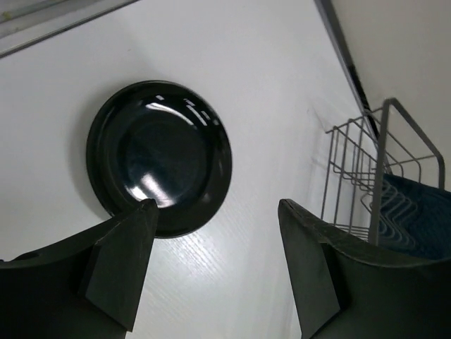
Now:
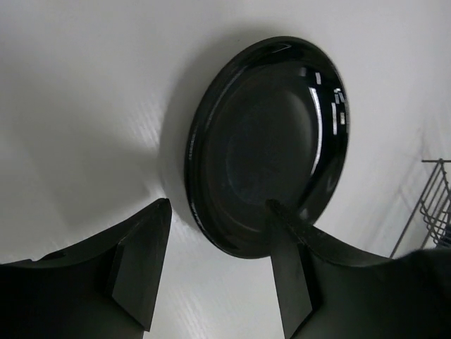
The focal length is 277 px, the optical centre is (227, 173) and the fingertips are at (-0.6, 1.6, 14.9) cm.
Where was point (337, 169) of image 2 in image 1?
[224, 155]
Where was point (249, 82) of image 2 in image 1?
[119, 121]
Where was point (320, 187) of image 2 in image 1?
[215, 172]
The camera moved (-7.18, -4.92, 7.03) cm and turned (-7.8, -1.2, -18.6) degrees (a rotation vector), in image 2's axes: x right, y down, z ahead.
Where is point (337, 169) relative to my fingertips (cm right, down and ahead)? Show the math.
Same point in image 1: (224, 155)
Lens distortion: small
Corrected for the turn = (224, 155) rotated by (7.8, 1.2, 18.6) degrees = (242, 118)
Parallax in x = 242 - 337 = -95 px
Pixels from centre = 242 - 227 = 15 px
Depth = (focal length * move right - pixels from centre * move ahead) / parallax = (277 * (-7.18) - 15 * 7.03) / (-95) = (-1988.86 - 105.45) / (-95) = -2094.31 / (-95) = 22.0 cm
Right of the camera = (x - centre x) * depth / focal length = (337 - 227) * 22.0 / 277 = 8.7 cm
Down from the camera = (y - centre y) * depth / focal length = (169 - 173) * 22.0 / 277 = -0.3 cm
From the fingertips = (right, down, depth) - fingertips = (8.7, -0.3, 22.0) - (-0.6, 1.6, 14.9) = (9.3, -1.9, 7.1) cm
If I closed now, would that point be between the fingertips? no
